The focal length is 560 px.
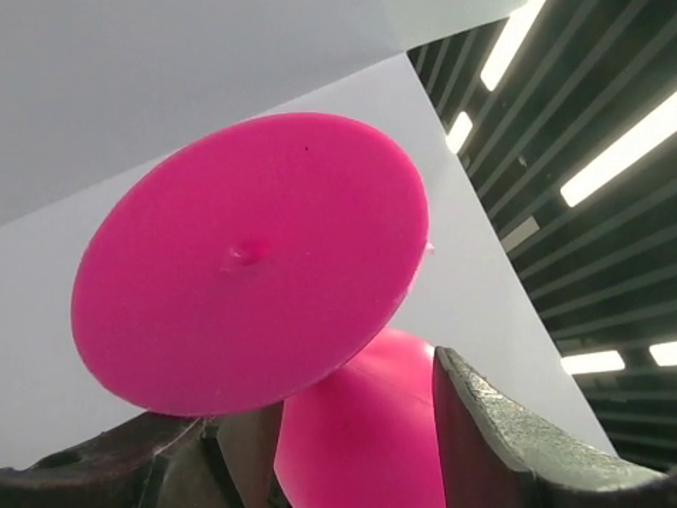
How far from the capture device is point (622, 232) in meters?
2.67

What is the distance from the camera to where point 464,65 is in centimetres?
351.2

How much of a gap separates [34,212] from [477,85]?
3.03m

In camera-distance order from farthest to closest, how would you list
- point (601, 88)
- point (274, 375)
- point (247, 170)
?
1. point (601, 88)
2. point (247, 170)
3. point (274, 375)

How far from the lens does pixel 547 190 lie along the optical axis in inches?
123.67

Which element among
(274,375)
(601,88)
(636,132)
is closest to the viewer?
(274,375)

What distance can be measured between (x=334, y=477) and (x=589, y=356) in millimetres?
3657

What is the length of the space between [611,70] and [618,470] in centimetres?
271.5

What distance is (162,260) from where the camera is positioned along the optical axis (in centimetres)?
11.3

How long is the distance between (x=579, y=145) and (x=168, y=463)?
2996mm

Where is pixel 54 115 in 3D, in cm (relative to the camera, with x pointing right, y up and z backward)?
(-36.6, 17.8, -75.0)

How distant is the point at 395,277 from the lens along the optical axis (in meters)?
0.10

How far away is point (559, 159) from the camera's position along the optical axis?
293.8 cm

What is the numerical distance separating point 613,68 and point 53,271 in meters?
2.34

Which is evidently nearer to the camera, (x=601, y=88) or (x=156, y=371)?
(x=156, y=371)

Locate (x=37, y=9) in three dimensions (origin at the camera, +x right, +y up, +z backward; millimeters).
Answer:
(-306, 249, -599)

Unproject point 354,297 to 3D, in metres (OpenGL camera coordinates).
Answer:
(0.003, -0.008, -0.100)

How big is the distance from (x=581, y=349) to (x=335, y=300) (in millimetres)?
3767

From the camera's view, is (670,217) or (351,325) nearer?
(351,325)

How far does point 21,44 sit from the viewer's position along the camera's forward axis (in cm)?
63.0

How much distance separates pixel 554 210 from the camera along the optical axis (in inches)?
124.51

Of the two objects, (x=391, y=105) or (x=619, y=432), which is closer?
(x=391, y=105)

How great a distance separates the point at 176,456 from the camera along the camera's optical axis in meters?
0.07
